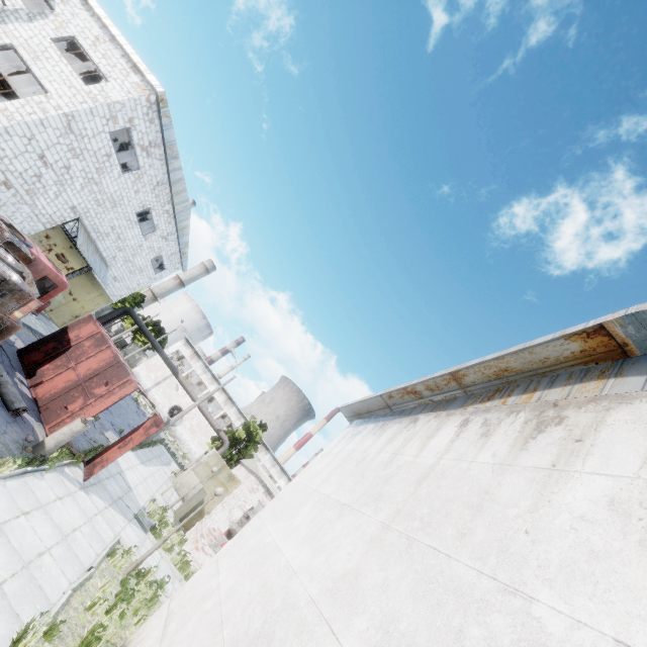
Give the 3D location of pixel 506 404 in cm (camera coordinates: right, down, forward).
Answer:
(308, 136, 543)

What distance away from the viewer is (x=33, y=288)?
28.1 feet

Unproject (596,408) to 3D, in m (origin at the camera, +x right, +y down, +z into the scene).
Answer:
(3.36, 1.05, 3.98)

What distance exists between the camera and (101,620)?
7594 millimetres

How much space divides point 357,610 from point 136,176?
2267 centimetres

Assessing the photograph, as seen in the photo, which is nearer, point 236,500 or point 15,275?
point 15,275

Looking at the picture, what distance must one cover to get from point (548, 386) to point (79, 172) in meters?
21.6

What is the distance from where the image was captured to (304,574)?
5.07 meters

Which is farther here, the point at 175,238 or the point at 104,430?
the point at 175,238

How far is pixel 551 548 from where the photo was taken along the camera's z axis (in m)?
2.88

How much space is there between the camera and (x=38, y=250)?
43.3ft

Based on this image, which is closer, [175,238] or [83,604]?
[83,604]

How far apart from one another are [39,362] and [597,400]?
17.8 m

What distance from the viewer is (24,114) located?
43.6 ft

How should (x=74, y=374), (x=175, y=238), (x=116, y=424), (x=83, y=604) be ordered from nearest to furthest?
(x=83, y=604), (x=74, y=374), (x=116, y=424), (x=175, y=238)

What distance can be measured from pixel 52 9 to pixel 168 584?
25.9 metres

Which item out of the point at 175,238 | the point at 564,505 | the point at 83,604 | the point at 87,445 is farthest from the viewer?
the point at 175,238

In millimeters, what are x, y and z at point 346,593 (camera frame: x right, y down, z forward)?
(288, 3422, 4094)

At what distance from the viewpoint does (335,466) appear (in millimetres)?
8375

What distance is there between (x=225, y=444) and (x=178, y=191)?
22.6m

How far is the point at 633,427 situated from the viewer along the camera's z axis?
3.40 meters

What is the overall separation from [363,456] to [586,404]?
4.78 meters

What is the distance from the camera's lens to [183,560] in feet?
47.5
